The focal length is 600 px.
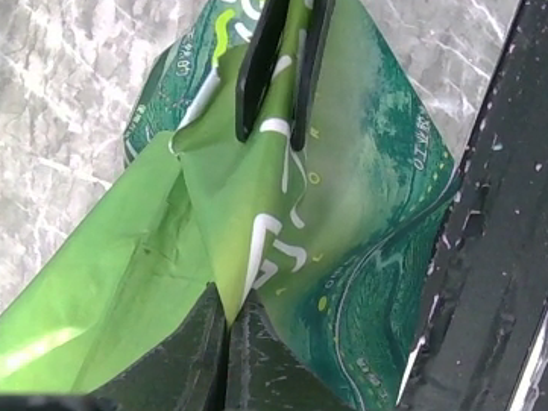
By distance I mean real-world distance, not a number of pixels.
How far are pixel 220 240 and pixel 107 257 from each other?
6.0 centimetres

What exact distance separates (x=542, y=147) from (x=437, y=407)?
0.140m

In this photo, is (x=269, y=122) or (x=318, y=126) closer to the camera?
(x=269, y=122)

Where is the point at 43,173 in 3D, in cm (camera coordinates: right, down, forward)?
(-12.7, -1.7, 32.4)

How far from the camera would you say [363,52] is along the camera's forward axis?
0.606ft

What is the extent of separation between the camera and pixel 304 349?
0.546 feet

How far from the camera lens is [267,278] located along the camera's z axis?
0.489 feet

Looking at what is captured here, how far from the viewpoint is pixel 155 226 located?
17.6 centimetres

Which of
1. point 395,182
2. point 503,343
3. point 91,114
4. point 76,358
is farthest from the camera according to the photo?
point 91,114

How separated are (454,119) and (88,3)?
20.7cm

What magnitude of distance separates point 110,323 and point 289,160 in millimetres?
70

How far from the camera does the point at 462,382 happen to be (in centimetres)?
29.4

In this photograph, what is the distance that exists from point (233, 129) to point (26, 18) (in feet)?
0.793

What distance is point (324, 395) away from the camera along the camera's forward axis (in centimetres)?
8.3

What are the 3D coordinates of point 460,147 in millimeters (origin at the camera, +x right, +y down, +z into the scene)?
(95, -29, 305)

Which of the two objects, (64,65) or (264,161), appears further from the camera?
(64,65)

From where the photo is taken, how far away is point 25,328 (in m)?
0.169

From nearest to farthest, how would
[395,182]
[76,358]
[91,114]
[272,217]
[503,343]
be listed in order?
[272,217] < [76,358] < [395,182] < [503,343] < [91,114]

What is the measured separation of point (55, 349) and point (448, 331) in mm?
201

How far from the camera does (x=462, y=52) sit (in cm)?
30.8

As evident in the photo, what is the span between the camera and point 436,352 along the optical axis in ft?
0.974

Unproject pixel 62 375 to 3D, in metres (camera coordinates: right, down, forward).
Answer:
(-0.058, 0.047, 0.160)

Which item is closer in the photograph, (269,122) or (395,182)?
(269,122)
